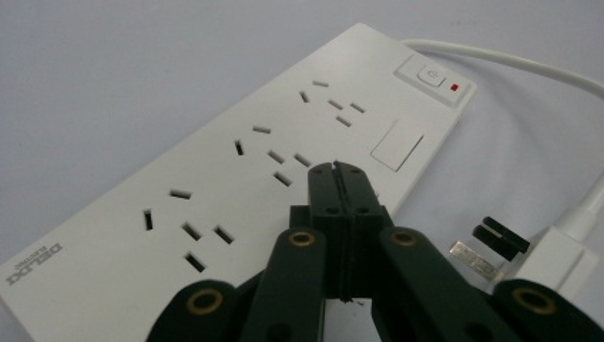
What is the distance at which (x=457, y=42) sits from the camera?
0.808ft

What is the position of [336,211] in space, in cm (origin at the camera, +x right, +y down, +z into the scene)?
(0.9, 1.1, 8.1)

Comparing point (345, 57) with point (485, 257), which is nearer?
point (485, 257)

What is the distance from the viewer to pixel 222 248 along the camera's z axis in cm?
10.5

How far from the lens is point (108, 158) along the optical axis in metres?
0.147

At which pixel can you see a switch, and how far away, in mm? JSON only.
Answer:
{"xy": [430, 74], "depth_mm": 172}

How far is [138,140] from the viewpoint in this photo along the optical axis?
155 mm

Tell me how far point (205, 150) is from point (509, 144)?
0.578 feet

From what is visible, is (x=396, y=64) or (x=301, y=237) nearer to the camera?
(x=301, y=237)

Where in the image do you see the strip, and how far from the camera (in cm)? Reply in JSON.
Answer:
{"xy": [235, 177], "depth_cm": 12.2}

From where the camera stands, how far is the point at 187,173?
0.120m

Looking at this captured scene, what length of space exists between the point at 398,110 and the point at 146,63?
15.1 centimetres

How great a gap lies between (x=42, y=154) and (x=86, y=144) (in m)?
0.018

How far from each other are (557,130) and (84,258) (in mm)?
263

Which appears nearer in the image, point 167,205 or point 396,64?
point 167,205

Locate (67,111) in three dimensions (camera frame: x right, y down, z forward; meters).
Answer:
(-0.122, -0.031, 0.159)

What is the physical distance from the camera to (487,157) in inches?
7.03

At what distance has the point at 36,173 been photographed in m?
0.138

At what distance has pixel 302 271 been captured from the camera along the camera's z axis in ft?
0.202
